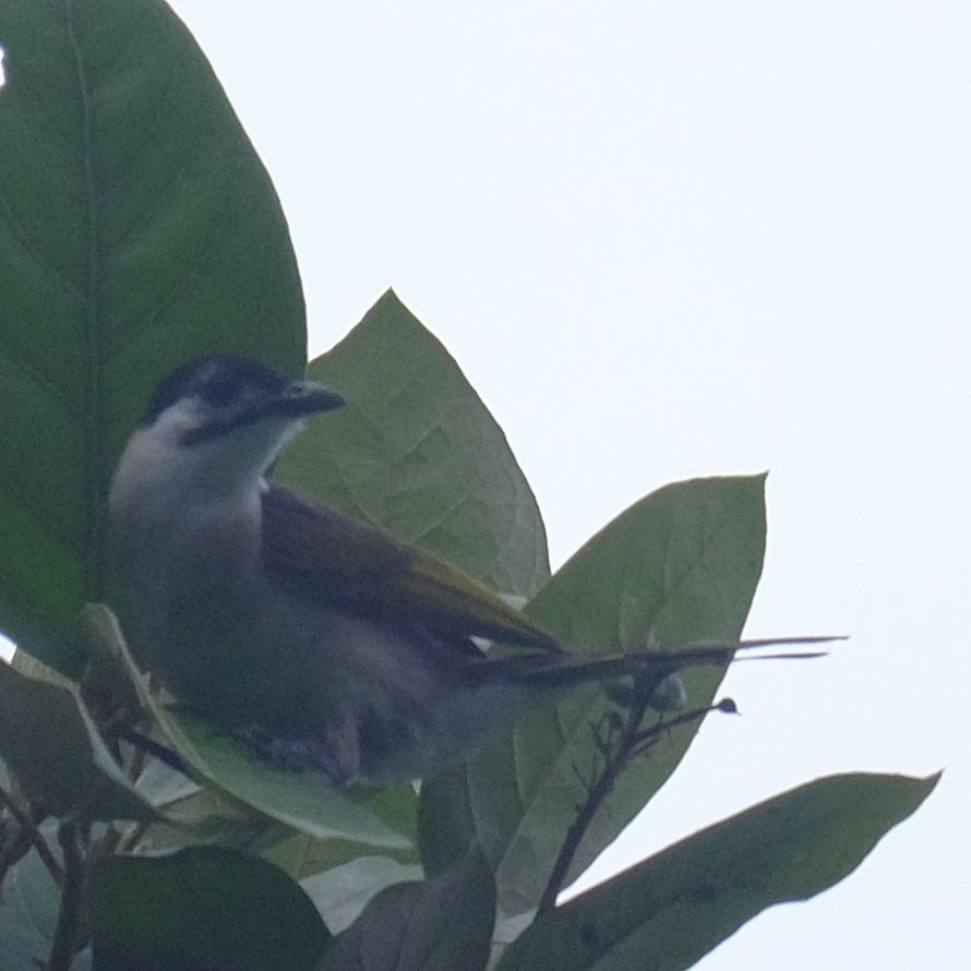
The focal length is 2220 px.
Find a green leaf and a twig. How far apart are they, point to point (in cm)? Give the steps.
Green leaf: pixel (721, 878), depth ≈ 49.8 cm
Twig: pixel (609, 779), depth ≈ 49.9 cm
Gap in the image plane ≈ 3.4 cm
Depth gap = 49.9 - 49.8 = 0.1 cm
Straight-line distance = √(gap in the image plane² + depth gap²) = √(3.4² + 0.1²) = 3.4 cm
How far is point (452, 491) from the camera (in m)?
0.598
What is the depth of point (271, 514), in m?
0.621
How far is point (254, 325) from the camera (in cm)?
52.0
